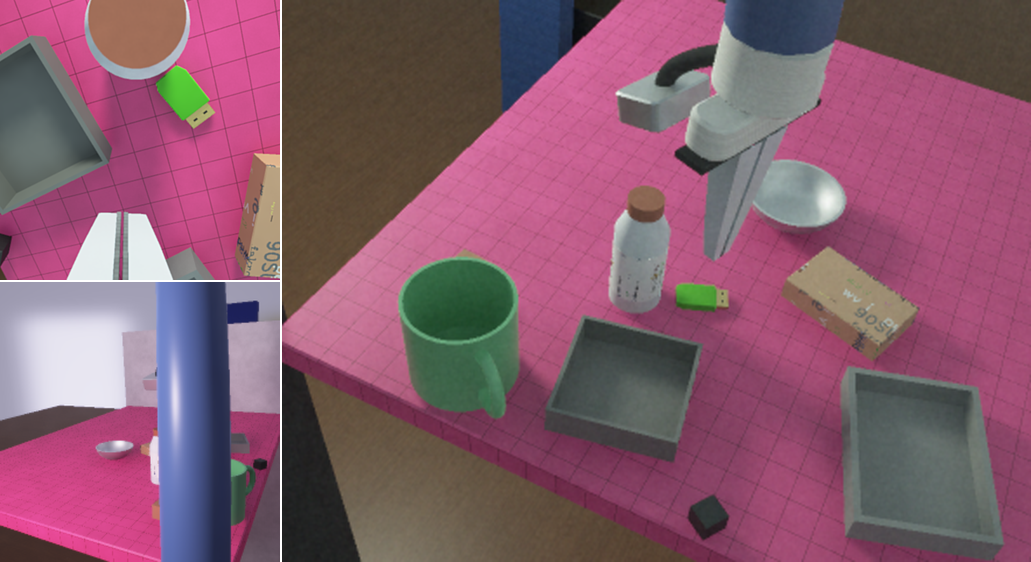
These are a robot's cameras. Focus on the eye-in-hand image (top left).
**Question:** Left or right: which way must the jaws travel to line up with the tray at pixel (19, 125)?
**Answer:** My answer: left.

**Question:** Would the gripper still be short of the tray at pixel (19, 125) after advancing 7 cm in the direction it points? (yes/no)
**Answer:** yes

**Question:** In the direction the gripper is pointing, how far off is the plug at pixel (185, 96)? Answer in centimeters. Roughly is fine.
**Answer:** 10 cm ahead.

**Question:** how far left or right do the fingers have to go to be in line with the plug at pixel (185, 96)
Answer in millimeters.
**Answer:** Roughly 44 mm to the right.

